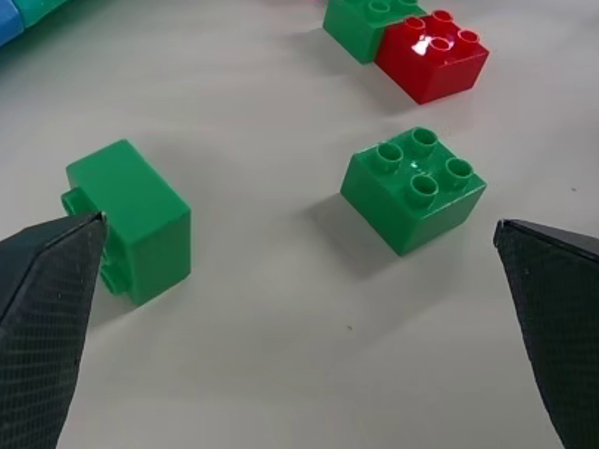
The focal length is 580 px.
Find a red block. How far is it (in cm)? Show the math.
Position in the image: (433, 58)
Edges: (400, 24), (468, 89)
Size in pixels = sqrt((468 - 400)^2 + (89 - 24)^2) = 94 px
Real size: about 4.0 cm
Depth = focal length * real size / size in pixels = 580 * 4.0 / 94 = 24.7 cm
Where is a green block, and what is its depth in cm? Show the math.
Position in the image: (406, 183)
Edges: (374, 146), (450, 227)
Size in pixels = sqrt((450 - 374)^2 + (227 - 146)^2) = 111 px
Real size: about 3.7 cm
Depth = focal length * real size / size in pixels = 580 * 3.7 / 111 = 19.3 cm
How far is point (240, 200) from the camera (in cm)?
19.2
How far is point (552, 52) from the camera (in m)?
0.269
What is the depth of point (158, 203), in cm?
15.0
